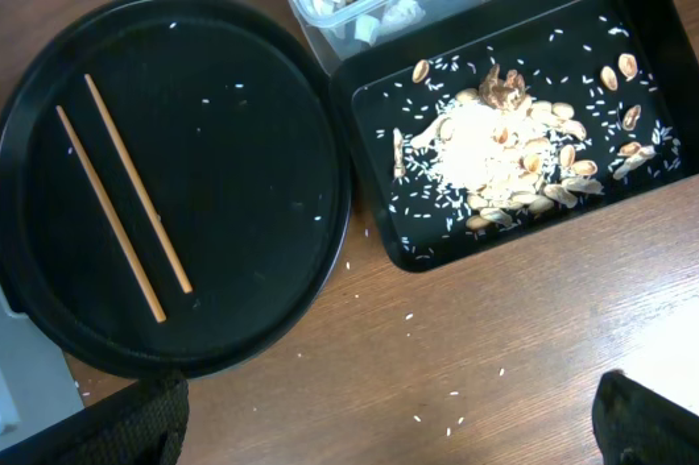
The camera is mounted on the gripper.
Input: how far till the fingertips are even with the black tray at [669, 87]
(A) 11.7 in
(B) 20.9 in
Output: (A) 11.7 in
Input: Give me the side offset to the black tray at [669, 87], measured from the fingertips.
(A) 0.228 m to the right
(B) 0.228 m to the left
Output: (A) 0.228 m to the right
